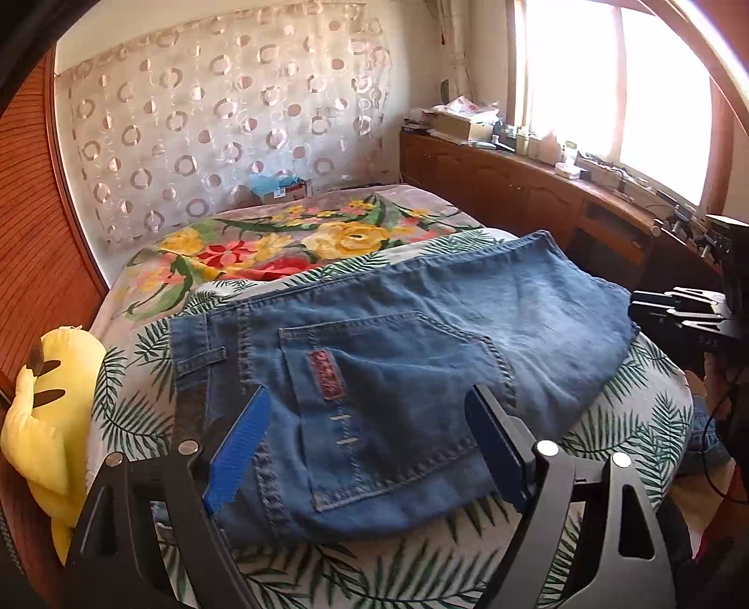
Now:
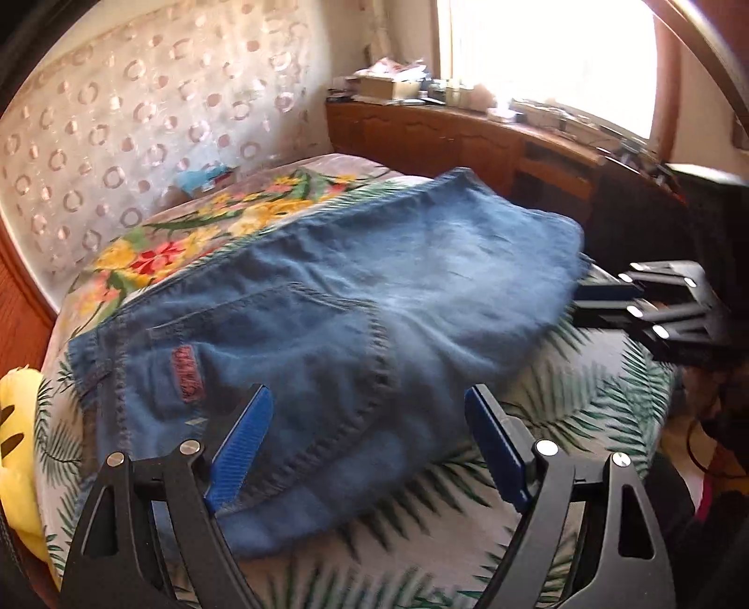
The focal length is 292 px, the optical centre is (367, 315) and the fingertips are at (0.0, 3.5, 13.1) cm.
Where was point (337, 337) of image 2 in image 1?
[470, 365]
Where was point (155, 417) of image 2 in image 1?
[291, 410]
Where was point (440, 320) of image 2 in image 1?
[543, 363]
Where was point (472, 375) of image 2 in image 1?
[564, 407]
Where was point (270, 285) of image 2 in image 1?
[397, 311]
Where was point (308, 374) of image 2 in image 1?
[457, 389]
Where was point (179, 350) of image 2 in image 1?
[316, 353]
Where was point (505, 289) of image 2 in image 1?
[582, 346]
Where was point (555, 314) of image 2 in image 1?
[614, 369]
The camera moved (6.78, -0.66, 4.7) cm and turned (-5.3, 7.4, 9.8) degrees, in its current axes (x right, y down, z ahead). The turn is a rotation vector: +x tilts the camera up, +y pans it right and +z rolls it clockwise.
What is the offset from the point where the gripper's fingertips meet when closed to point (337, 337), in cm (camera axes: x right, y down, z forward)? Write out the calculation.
Same point in image 1: (470, 365)
Lens distortion: small
Corrected for the turn = (470, 365) rotated by (5.3, -7.4, -9.8) degrees = (433, 322)
Disparity in x = 433 - 337 = 96 px
Pixels from centre = 433 - 367 = 66 px
Depth = (focal length * move right - pixels from centre * move ahead) / disparity = (292 * 6.78 - 66 * 4.7) / 96 = (1979.76 - 310.2) / 96 = 1669.56 / 96 = 17.4 cm
Right of the camera = (x - centre x) * depth / focal length = (337 - 367) * 17.4 / 292 = -1.8 cm
Down from the camera = (y - centre y) * depth / focal length = (337 - 315) * 17.4 / 292 = 1.3 cm
From the fingertips = (right, down, depth) - fingertips = (-1.8, 1.3, 17.4) - (0.0, 3.5, 13.1) = (-1.8, -2.2, 4.3) cm
Between the fingers? no
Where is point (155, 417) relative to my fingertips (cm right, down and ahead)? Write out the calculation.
Same point in image 1: (291, 410)
Lens distortion: too large to triangulate
Depth by eye ≈ 14.0 cm
Right of the camera ≈ -13.4 cm
Down from the camera ≈ 6.4 cm
From the fingertips = (right, down, depth) - fingertips = (-13.4, 6.4, 14.0) - (0.0, 3.5, 13.1) = (-13.4, 2.9, 0.9) cm
Between the fingers? no
